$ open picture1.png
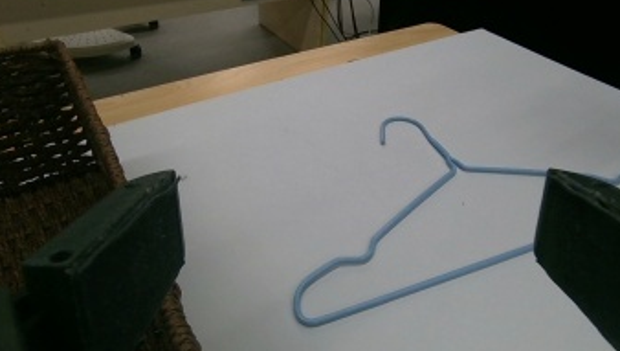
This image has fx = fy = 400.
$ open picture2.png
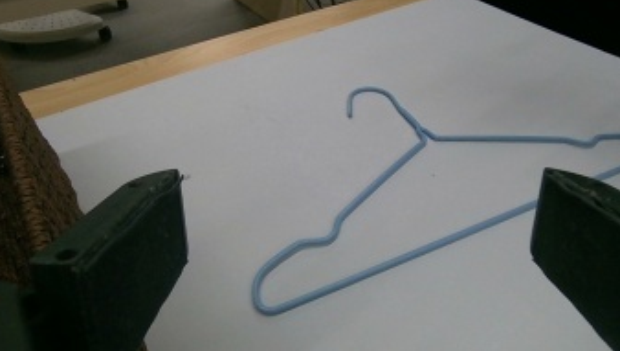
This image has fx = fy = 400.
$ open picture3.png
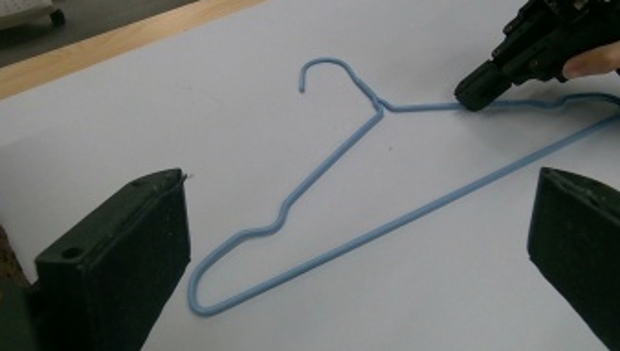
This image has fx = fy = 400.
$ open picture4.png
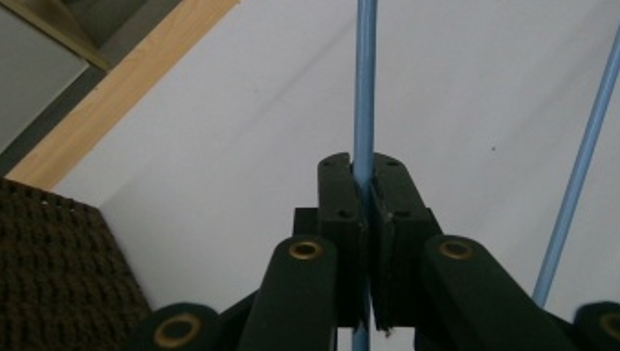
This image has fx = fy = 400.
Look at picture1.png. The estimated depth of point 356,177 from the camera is 37.1 centimetres.
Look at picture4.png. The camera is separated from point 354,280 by 8.1 centimetres.
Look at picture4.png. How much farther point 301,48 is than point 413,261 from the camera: 25.1 centimetres.
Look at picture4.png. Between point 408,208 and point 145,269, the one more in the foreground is point 408,208.
